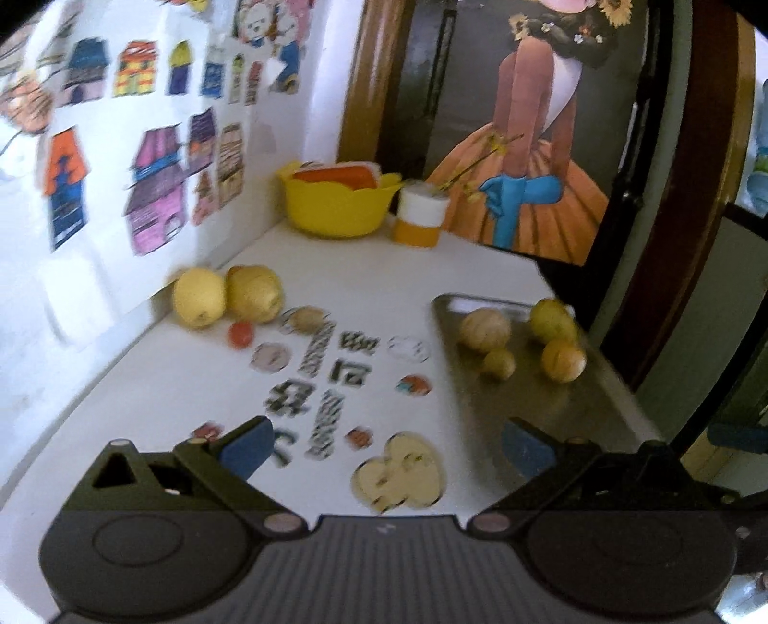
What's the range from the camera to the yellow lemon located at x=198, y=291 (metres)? 0.292 metres
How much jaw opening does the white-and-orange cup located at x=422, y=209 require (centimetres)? 7.8 centimetres
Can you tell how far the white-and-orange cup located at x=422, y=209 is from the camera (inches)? 21.4 inches
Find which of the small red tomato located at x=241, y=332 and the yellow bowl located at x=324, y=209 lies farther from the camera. the yellow bowl
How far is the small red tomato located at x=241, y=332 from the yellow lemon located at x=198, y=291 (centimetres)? 5.7 centimetres
